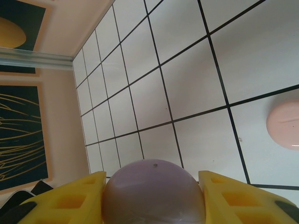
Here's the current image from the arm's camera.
The lilac case at 154,196 vs the spot at pixel 281,192: is the first one nearer the camera? (Y/N)
Y

what is distance of the spot at pixel 170,115 to the camera
[cm]
About 31.4 centimeters

How far is the pink case at 285,123 from where the picture was taken (cm)?
About 17.5 centimeters

